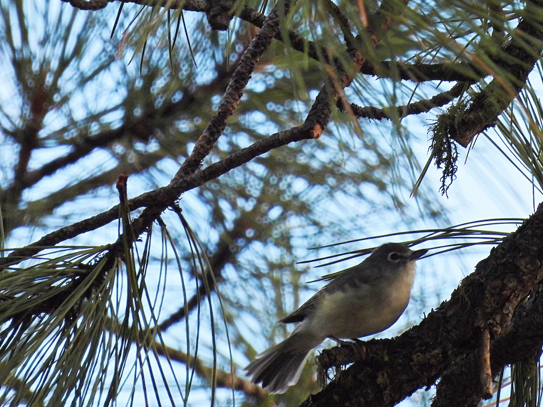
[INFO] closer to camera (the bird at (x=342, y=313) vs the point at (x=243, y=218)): The bird at (x=342, y=313)
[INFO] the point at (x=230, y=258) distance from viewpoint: 770 mm
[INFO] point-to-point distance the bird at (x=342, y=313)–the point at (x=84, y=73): 217 mm
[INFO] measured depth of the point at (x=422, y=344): 495 mm
